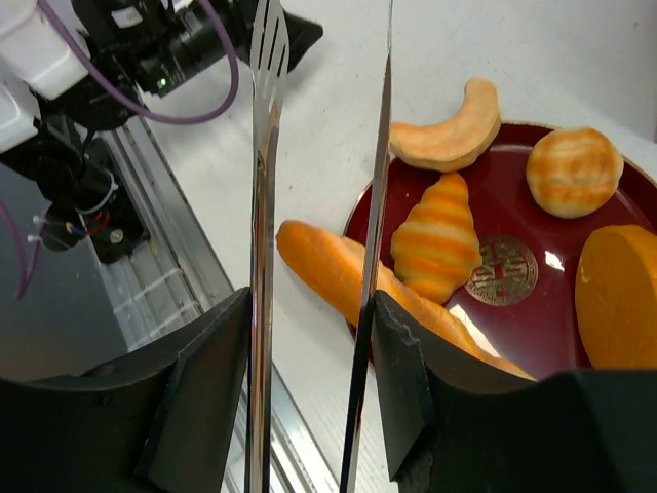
Sharing only one half of the picture, right or left, which half would mostly leave out the fake bread at (436,244)?
1. right 2. left
2.
Would taping a card over the right half of the image leave the plate at (508,211) mostly uncovered?
1. no 2. yes
1.
